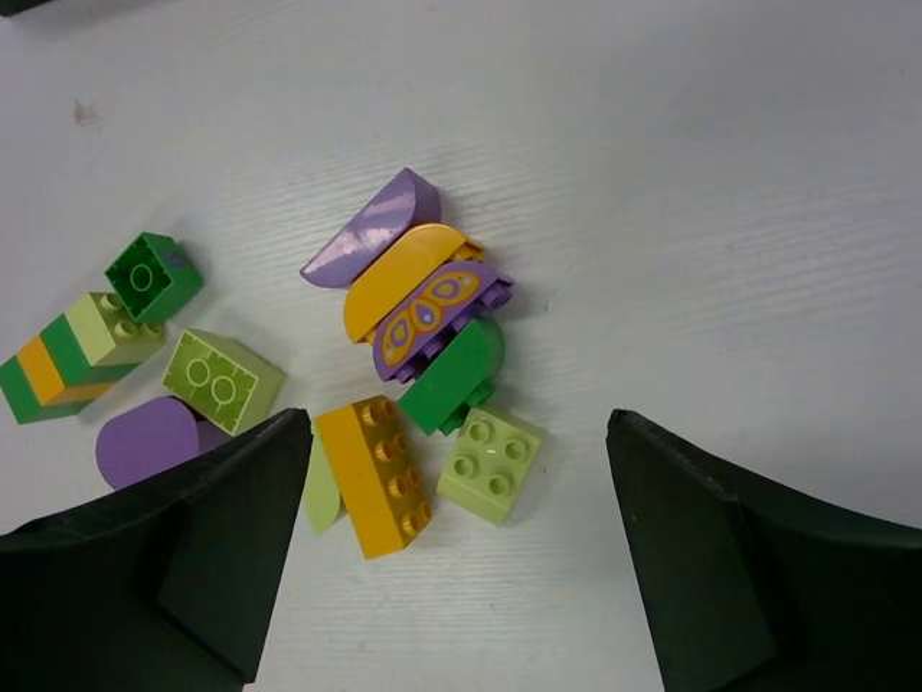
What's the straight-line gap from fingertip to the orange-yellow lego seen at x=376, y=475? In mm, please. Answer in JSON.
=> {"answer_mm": 94}
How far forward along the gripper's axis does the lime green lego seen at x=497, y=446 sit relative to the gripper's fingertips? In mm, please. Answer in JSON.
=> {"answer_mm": 38}
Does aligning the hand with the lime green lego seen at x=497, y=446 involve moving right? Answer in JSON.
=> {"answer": true}
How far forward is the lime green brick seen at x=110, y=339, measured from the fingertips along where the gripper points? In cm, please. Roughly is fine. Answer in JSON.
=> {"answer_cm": 9}
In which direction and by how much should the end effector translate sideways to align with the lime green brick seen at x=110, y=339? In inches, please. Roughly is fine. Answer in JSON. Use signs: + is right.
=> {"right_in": -6}
